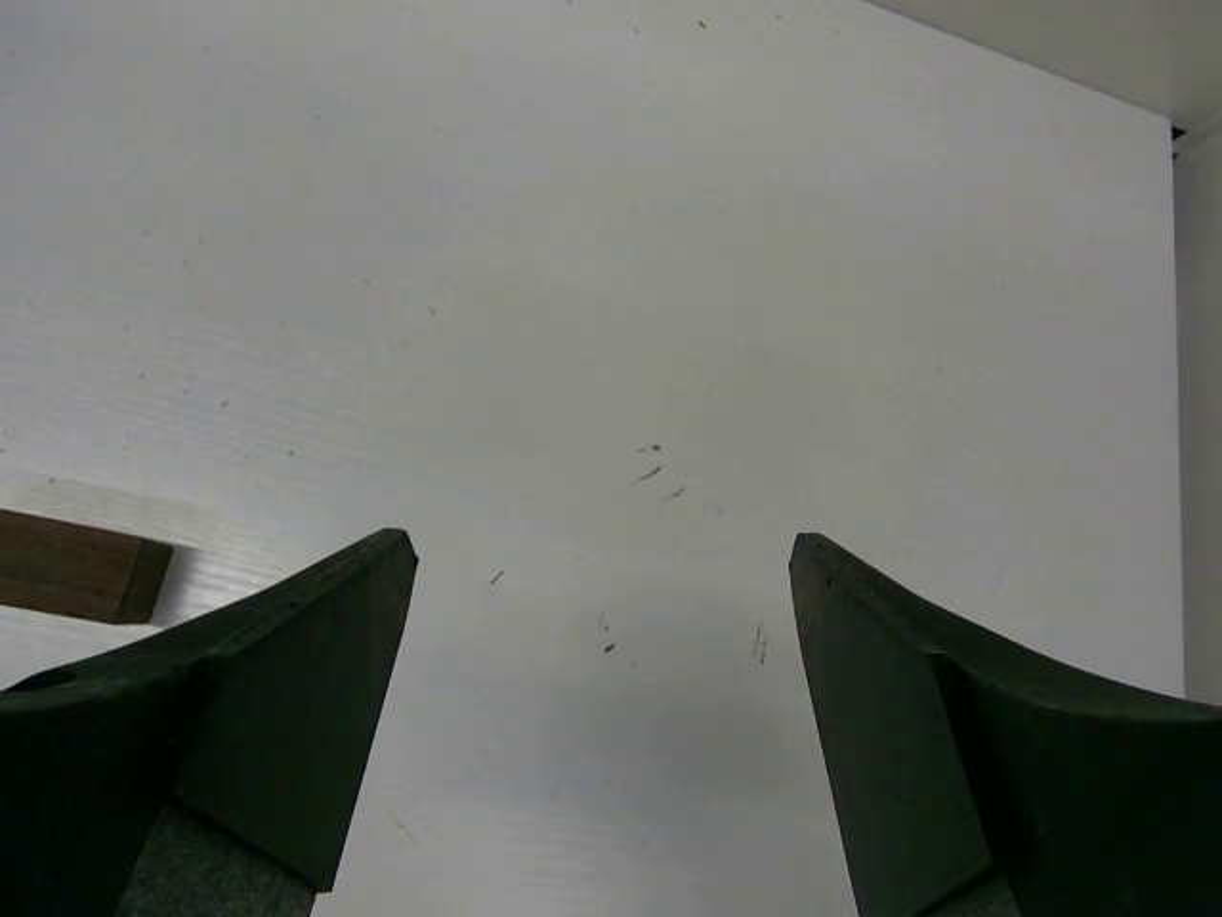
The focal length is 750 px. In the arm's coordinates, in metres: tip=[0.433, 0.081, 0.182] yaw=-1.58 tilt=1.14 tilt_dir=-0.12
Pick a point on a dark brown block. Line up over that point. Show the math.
Dark brown block: at (62, 568)
Going straight down, the gripper lands at: (525, 600)
Error right in the picture ≈ -0.155 m
Error up in the picture ≈ 0.006 m
Picture right, in the arm's axes = (cos(yaw), sin(yaw)) = (cos(-1.58), sin(-1.58)) = (-0.009, -1.000)
Picture up, in the arm's axes = (-sin(yaw), cos(yaw)) = (1.000, -0.009)
Move = error right × picture right + error up × picture up = -0.155 × (-0.009, -1.000) + 0.006 × (1.000, -0.009) = (0.007, 0.155) m
Target = tip + move = (0.433, 0.081) + (0.007, 0.155) = (0.440, 0.236) m
Distance to move = √(0.007² + 0.155²) = 0.155 m
Lined up already (within 0.02 m)? 0.155 ≥ 0.02, so no
